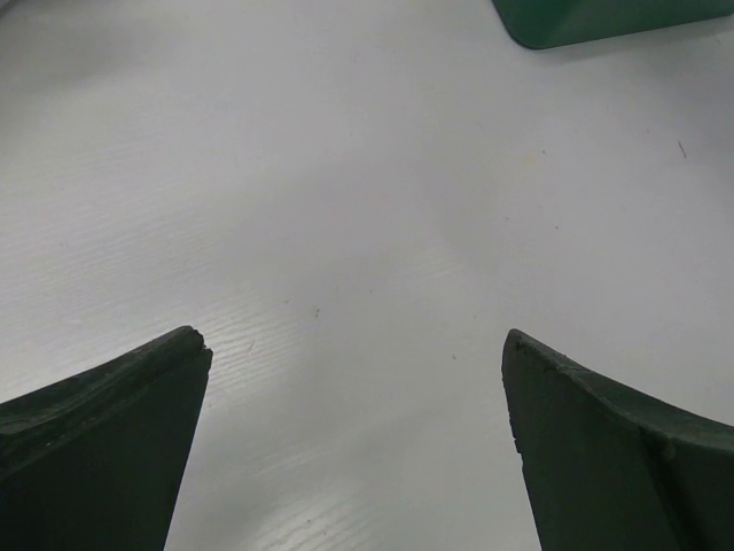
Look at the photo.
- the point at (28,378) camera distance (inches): 9.8
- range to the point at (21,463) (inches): 2.8
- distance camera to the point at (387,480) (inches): 11.1
